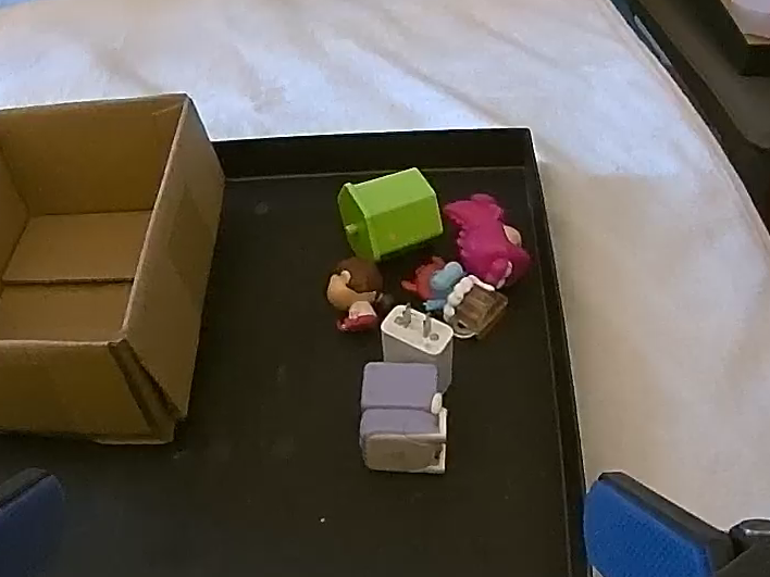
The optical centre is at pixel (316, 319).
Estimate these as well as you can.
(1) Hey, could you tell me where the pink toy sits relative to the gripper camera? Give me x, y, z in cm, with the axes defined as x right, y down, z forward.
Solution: 9.8, -2.1, 47.0
